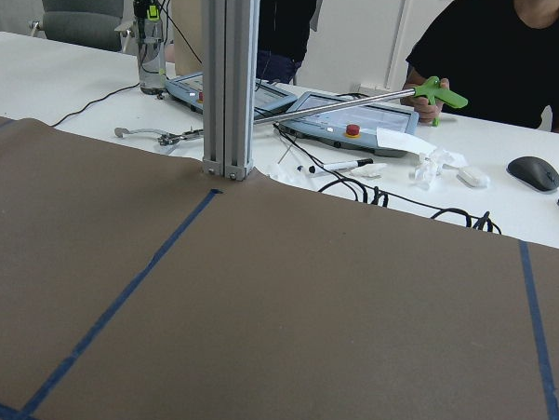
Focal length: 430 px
Answer this for the image: the spot at pixel 12,45 closer to the camera than the spot at pixel 460,393? Answer yes or no. -> No.
What's the camera depth reading for the spot at pixel 230,121 in m? -> 0.556
Say how far the spot at pixel 266,355 is from the spot at pixel 12,45. [m] -> 1.444
